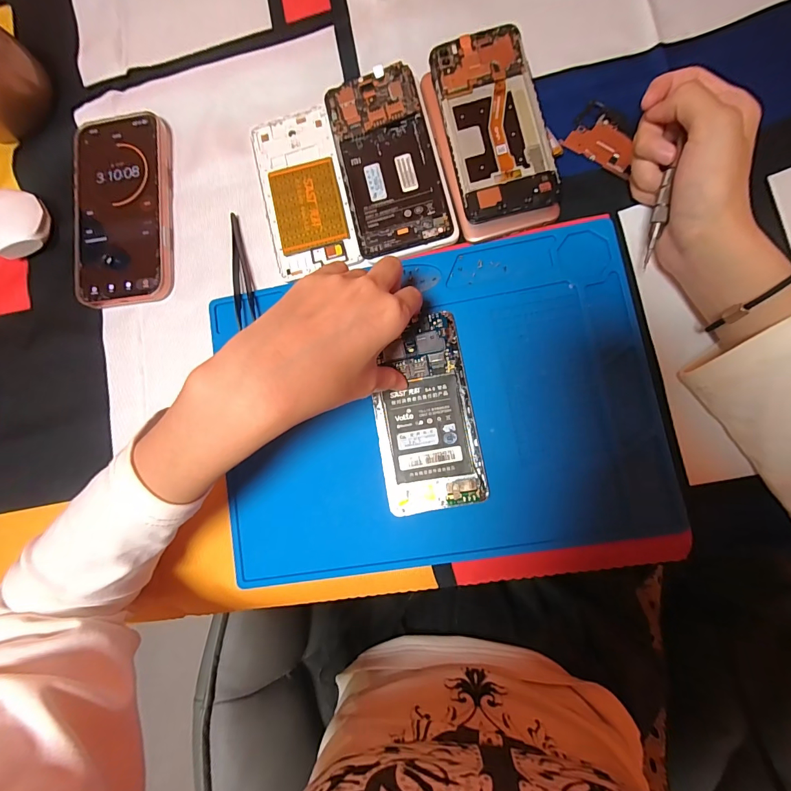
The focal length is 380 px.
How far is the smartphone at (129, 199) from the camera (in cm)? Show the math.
Edges: (121, 116), (124, 305)
Real size parallel to the image plane ≈ 16.2 cm
Size in pixels = sqrt((124 - 121)^2 + (305 - 116)^2) = 189 px
Depth = focal length * real size / size in pixels = 380 * 16.2 / 189 = 32.6 cm
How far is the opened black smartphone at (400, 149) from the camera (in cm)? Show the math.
Edges: (367, 74), (411, 253)
Real size parallel to the image plane ≈ 14.6 cm
Size in pixels = sqrt((411 - 367)^2 + (253 - 74)^2) = 184 px
Depth = focal length * real size / size in pixels = 380 * 14.6 / 184 = 30.2 cm
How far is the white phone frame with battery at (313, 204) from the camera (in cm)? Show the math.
Edges: (284, 117), (320, 267)
Real size parallel to the image plane ≈ 12.7 cm
Size in pixels = sqrt((320 - 284)^2 + (267 - 117)^2) = 154 px
Depth = focal length * real size / size in pixels = 380 * 12.7 / 154 = 31.3 cm
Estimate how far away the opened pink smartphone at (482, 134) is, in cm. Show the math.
Edges: (462, 35), (518, 231)
Real size parallel to the image plane ≈ 15.8 cm
Size in pixels = sqrt((518 - 462)^2 + (231 - 35)^2) = 204 px
Depth = focal length * real size / size in pixels = 380 * 15.8 / 204 = 29.4 cm
